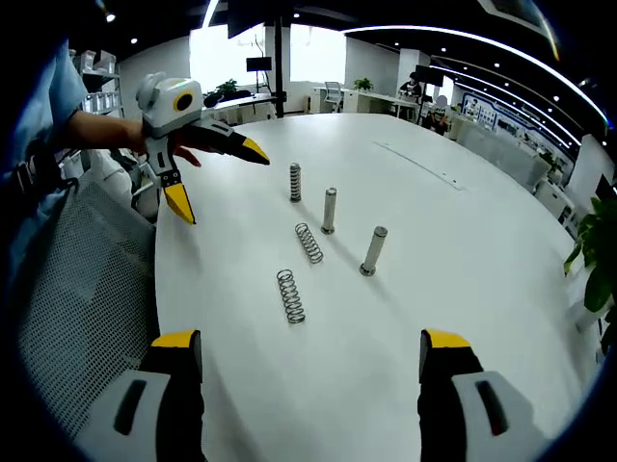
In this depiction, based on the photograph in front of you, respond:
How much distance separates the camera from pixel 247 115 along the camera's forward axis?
7.759 feet

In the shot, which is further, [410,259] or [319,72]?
[319,72]

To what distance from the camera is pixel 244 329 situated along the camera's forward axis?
0.521 ft

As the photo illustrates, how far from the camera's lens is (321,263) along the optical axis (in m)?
0.22

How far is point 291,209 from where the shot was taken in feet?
0.93

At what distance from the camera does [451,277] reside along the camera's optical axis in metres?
0.20

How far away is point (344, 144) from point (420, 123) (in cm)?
377.9

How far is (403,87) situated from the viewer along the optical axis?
2934 mm

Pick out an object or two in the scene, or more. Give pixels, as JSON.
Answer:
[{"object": "grey mesh chair", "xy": [87, 289]}, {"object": "dark screen", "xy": [259, 65]}]

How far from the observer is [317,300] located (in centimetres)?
18.4

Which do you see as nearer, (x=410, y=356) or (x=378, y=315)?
(x=410, y=356)

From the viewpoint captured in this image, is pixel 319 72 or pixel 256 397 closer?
pixel 256 397

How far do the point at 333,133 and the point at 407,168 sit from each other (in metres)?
0.29

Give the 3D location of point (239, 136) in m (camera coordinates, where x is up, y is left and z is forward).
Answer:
(0.141, 0.100, 0.243)

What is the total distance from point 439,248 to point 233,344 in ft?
0.86

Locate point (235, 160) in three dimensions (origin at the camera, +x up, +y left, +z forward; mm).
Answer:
(179, 175, 418)

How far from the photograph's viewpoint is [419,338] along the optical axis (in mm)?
152

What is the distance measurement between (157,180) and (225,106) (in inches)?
32.60
